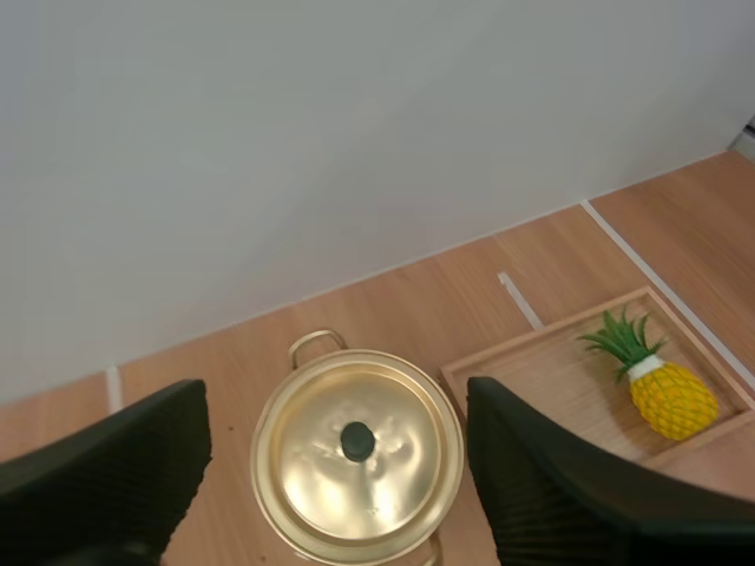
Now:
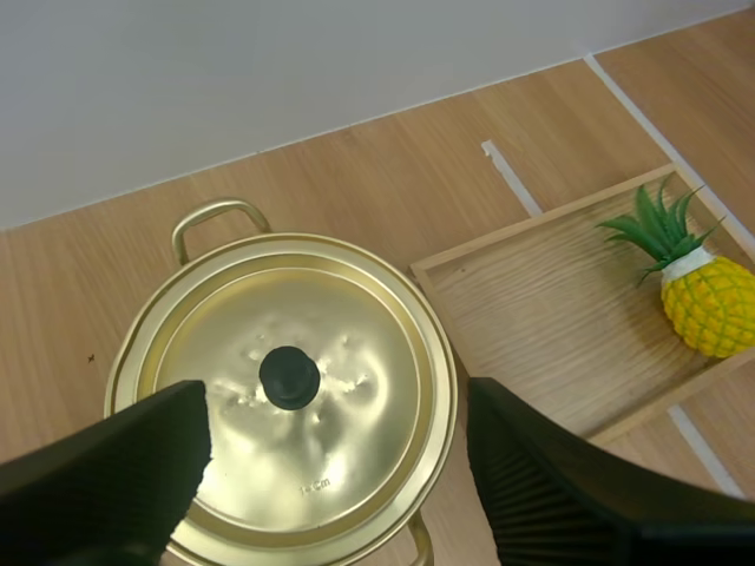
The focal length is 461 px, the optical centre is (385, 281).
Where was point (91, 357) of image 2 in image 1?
[231, 428]
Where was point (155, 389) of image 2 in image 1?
[277, 447]
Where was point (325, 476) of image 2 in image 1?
[378, 505]
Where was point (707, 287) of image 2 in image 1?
[656, 385]
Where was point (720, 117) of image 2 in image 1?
[695, 244]
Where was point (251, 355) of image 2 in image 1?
[334, 427]
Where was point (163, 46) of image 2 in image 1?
[287, 238]
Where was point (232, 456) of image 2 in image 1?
[322, 490]
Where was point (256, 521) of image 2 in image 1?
[338, 532]
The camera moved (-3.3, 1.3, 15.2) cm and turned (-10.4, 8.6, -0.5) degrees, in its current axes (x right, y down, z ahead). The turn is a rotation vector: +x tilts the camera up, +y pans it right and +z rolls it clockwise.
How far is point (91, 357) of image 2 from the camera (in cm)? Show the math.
In image 1: (231, 428)
Lens distortion: small
With the camera's turn undone = (231, 428) rotated by (10.4, -8.6, 0.5) degrees = (157, 344)
Parallax in x = 157 - 91 = 66 px
Pixels from centre = 157 - 385 = -228 px
Depth = (focal length * move right - pixels from centre * move ahead) / parallax = (461 * (-3.3) - (-228) * 15.2) / 66 = (-1521.3 - (-3465.6)) / 66 = 1944.3 / 66 = 29.5 cm
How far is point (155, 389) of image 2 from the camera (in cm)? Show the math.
In image 1: (277, 447)
Lens distortion: small
With the camera's turn undone = (277, 447) rotated by (10.4, -8.6, 0.5) degrees = (207, 361)
Parallax in x = 207 - 155 = 52 px
Pixels from centre = 207 - 385 = -178 px
Depth = (focal length * move right - pixels from centre * move ahead) / parallax = (461 * (-3.3) - (-178) * 15.2) / 52 = (-1521.3 - (-2705.6)) / 52 = 1184.3 / 52 = 22.8 cm
